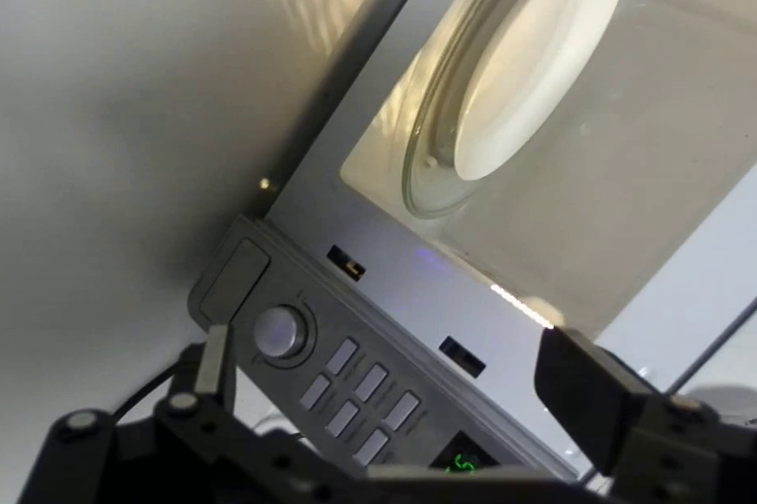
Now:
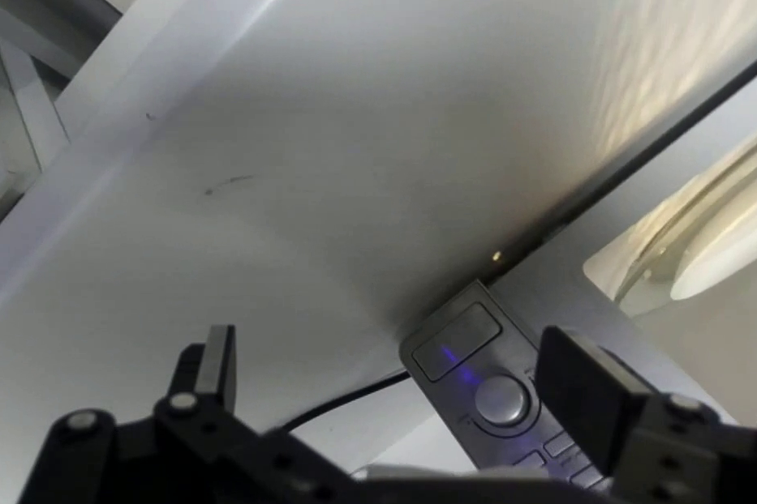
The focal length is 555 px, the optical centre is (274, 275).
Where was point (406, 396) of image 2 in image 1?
hidden
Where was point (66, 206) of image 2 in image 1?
out of view
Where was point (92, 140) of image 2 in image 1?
out of view
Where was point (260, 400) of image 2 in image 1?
[53, 398]
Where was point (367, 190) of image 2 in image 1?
[9, 147]
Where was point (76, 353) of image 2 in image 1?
out of view
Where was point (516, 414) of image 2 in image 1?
[292, 342]
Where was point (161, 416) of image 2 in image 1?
on the gripper
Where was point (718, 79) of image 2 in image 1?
out of view
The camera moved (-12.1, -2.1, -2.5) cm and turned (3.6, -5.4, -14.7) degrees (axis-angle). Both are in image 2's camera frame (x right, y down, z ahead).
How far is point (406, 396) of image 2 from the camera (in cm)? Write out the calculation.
Match in image 1: hidden, so can't triangulate
Estimated depth ≈ 55.8 cm
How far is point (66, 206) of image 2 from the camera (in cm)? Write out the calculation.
Match in image 1: out of view, so can't triangulate
Estimated depth ≈ 20.5 cm
